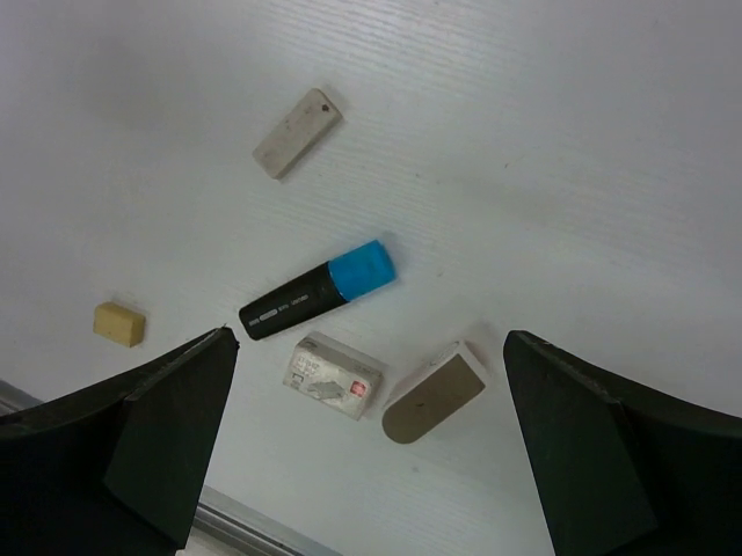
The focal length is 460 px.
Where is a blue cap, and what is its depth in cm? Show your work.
Pixel: (364, 269)
Edges: (335, 283), (389, 257)
Size in the image = √((389 - 335)² + (283 - 257)²) = 60 px
True size ≈ 3.4 cm
Distance from the camera = focal length · true size / size in the image = 460 · 3.4 / 60 = 26.1 cm
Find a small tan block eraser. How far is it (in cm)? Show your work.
Pixel: (117, 323)
Edges: (95, 314), (142, 334)
Size in the image = √((142 - 95)² + (334 - 314)²) = 51 px
True size ≈ 3.6 cm
Distance from the camera = focal length · true size / size in the image = 460 · 3.6 / 51 = 32.5 cm
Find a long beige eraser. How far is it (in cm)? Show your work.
Pixel: (315, 115)
Edges: (263, 167), (329, 101)
Size in the image = √((329 - 263)² + (167 - 101)²) = 93 px
True size ≈ 5.4 cm
Distance from the camera = focal length · true size / size in the image = 460 · 5.4 / 93 = 26.7 cm
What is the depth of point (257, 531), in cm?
34.2
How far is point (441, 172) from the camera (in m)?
0.249
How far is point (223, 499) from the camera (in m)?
0.344
